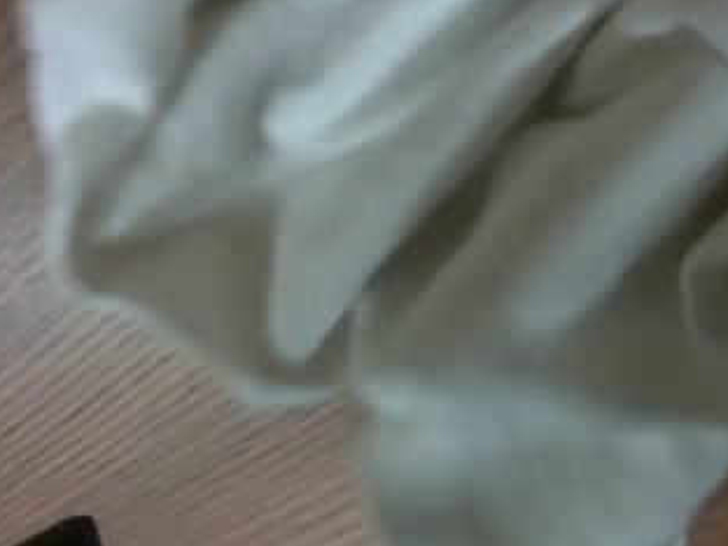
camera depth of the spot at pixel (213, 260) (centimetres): 10.7
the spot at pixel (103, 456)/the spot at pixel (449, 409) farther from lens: spot at pixel (103, 456)
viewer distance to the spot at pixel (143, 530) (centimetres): 15.8
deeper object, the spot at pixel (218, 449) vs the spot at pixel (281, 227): spot at pixel (218, 449)
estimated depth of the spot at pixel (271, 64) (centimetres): 9.9
